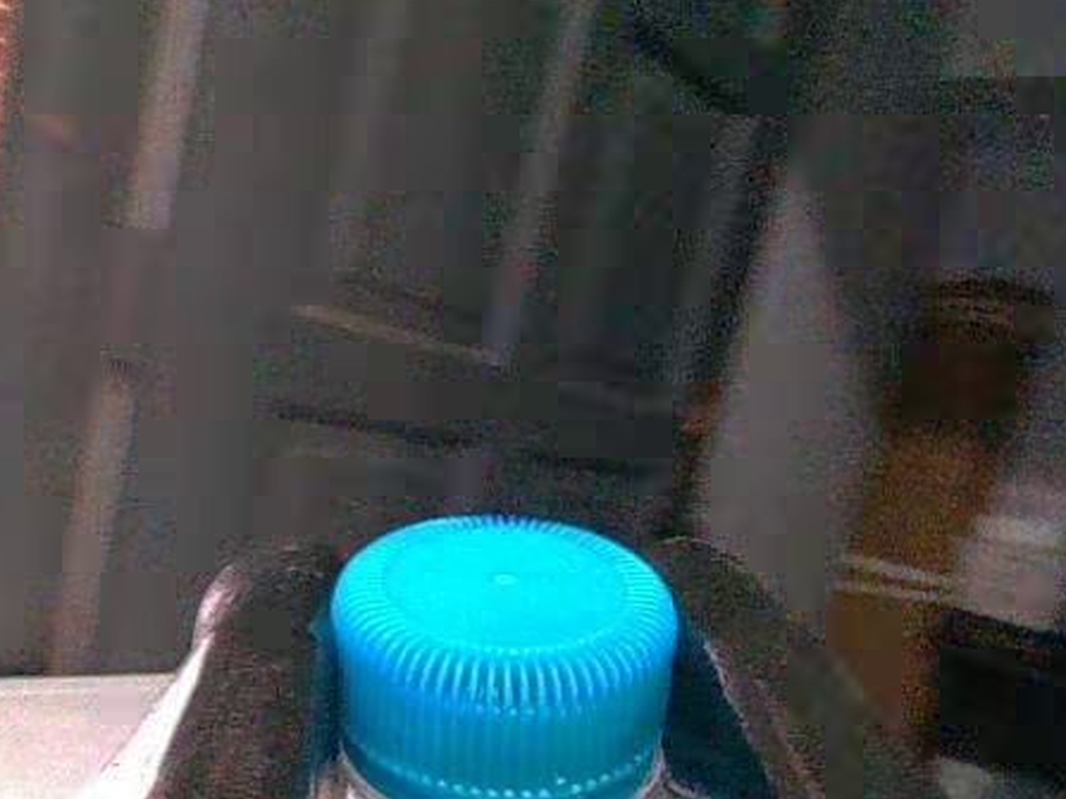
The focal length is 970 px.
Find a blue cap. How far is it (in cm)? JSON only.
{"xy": [504, 642], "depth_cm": 7.4}
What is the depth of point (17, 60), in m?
0.573
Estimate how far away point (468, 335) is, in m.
0.864
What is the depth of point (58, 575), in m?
0.672
